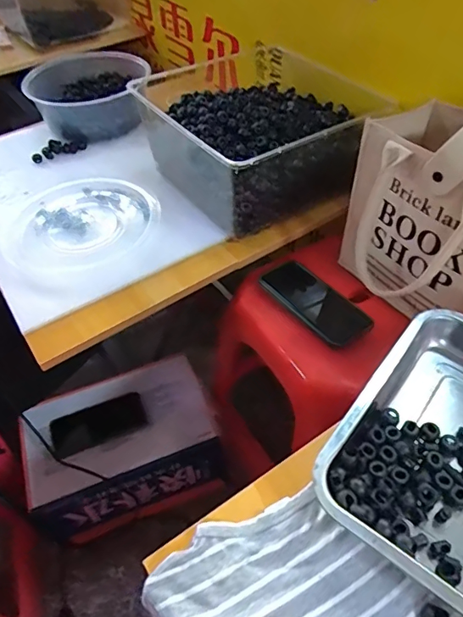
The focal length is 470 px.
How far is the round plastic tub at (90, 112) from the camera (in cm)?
90.7
